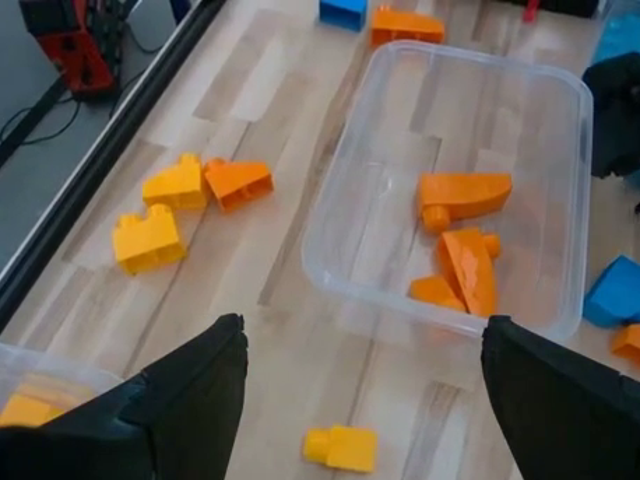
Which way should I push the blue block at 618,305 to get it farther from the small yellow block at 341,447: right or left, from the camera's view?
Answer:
right
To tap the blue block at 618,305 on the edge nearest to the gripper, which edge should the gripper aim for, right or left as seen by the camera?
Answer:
left
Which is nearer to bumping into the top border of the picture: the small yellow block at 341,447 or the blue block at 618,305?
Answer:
the blue block
